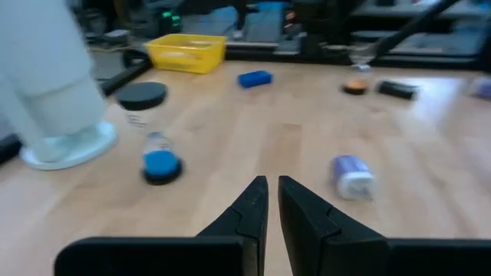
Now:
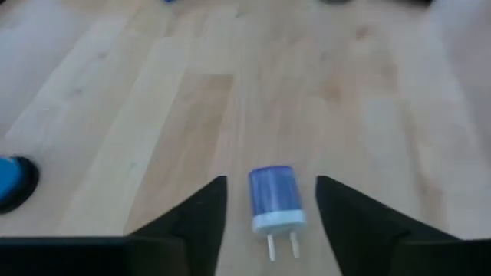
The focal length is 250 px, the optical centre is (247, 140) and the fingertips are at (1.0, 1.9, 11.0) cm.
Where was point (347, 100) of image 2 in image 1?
[375, 140]
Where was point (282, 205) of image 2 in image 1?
[357, 169]
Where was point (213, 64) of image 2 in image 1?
[286, 119]
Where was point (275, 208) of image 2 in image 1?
[354, 170]
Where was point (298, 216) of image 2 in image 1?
[367, 174]
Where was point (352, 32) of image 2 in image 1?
[368, 109]
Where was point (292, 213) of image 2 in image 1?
[363, 172]
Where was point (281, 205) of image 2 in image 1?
[356, 169]
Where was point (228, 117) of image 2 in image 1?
[303, 144]
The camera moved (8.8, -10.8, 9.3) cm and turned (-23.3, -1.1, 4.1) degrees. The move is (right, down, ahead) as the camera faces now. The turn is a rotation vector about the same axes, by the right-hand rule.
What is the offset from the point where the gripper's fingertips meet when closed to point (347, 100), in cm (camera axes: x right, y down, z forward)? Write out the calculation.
Match in image 1: (375, 140)
Lens distortion: small
Corrected for the turn = (375, 140) rotated by (23.3, 1.1, -4.1) degrees = (390, 21)
Shift in y = 21 - 100 = -79 px
Pixels from centre = 21 - 140 = -119 px
Depth = (focal length × move down - pixels from centre × move ahead) / shift = (250 × (-10.8) - (-119) × 9.3) / (-79) = (-2700 - (-1106.7)) / (-79) = -1593.3 / (-79) = 20.2 cm
Right of the camera = (x - centre x) × depth / focal length = (347 - 247) × 20.2 / 250 = 8.1 cm
Down from the camera = (y - centre y) × depth / focal length = (100 - 140) × 20.2 / 250 = -3.2 cm
From the fingertips = (right, down, depth) - fingertips = (8.1, -3.2, 20.2) - (1.0, 1.9, 11.0) = (7.1, -5.1, 9.2) cm
If I closed now, would that point be between the fingertips? no
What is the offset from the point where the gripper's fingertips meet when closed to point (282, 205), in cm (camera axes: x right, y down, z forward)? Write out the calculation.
Match in image 1: (357, 169)
Lens distortion: small
Corrected for the turn = (357, 169) rotated by (23.3, 1.1, -4.1) degrees = (366, 56)
Shift in y = 56 - 205 = -149 px
Pixels from centre = 56 - 140 = -84 px
Depth = (focal length × move down - pixels from centre × move ahead) / shift = (250 × (-10.8) - (-84) × 9.3) / (-149) = (-2700 - (-781.2)) / (-149) = -1918.8 / (-149) = 12.9 cm
Right of the camera = (x - centre x) × depth / focal length = (282 - 247) × 12.9 / 250 = 1.8 cm
Down from the camera = (y - centre y) × depth / focal length = (205 - 140) × 12.9 / 250 = 3.4 cm
From the fingertips = (right, down, depth) - fingertips = (1.8, 3.4, 12.9) - (1.0, 1.9, 11.0) = (0.8, 1.5, 1.9) cm
If I closed now, would that point be between the fingertips? no
